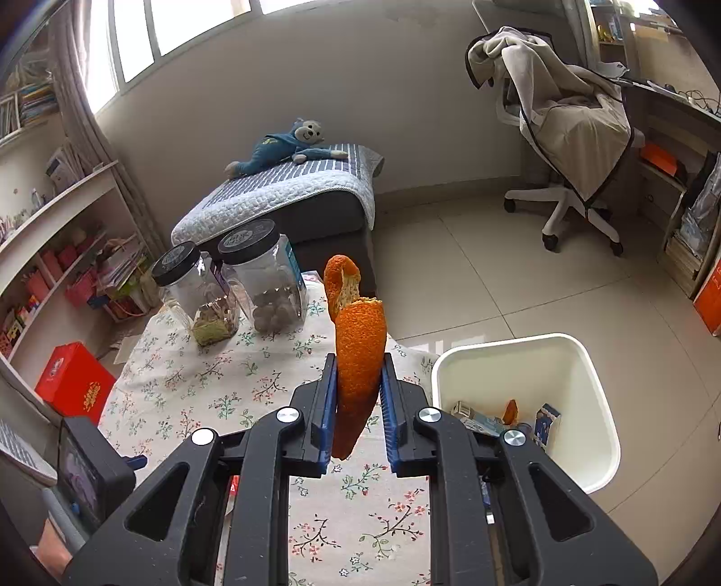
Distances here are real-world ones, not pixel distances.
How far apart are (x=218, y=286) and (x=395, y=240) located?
29.88 inches

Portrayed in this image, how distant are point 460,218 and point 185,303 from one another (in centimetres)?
105.5

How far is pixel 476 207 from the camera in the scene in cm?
114.8

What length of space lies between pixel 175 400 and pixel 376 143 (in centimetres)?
115.4

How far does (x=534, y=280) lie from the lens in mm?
754

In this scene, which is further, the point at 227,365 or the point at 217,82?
the point at 217,82

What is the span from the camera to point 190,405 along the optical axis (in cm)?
35.1

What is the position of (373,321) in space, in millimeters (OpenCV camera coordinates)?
(5, 11, 112)

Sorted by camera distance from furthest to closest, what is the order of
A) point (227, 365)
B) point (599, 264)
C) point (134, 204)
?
point (134, 204) → point (599, 264) → point (227, 365)

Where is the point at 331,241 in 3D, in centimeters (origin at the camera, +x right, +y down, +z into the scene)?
(-7.1, -13.3, 68.1)

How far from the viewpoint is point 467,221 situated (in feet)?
3.535

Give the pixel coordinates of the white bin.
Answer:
(600, 406)

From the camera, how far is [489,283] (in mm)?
790

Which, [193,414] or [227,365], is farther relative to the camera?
[227,365]

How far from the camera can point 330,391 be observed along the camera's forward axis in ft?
0.302

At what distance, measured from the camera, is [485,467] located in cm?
6.3

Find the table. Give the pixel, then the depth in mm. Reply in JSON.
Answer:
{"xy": [189, 374], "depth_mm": 394}

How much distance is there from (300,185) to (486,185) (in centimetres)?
100.4

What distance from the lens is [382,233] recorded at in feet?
3.684
